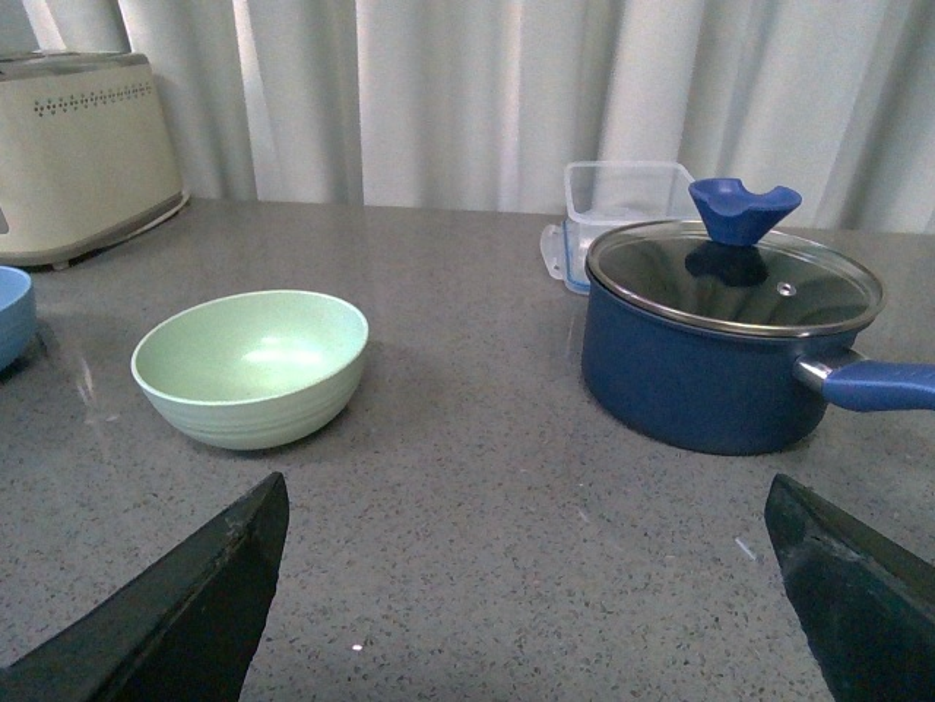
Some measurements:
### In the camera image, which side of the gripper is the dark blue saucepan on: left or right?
right

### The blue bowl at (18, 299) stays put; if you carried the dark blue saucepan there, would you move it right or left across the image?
left

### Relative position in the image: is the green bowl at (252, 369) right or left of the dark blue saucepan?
left

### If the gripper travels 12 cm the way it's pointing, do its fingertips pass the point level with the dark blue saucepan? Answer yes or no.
no

